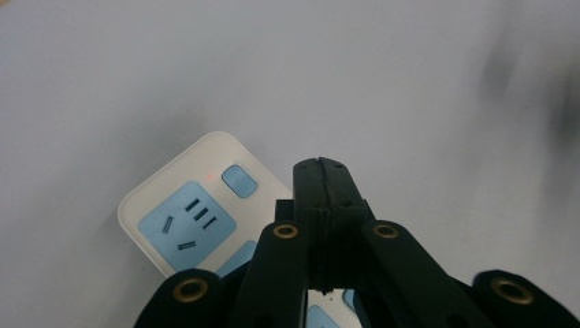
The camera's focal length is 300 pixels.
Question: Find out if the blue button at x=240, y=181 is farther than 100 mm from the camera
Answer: yes

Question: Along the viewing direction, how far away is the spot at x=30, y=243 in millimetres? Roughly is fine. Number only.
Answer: 153

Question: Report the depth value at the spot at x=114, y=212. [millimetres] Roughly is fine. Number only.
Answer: 165

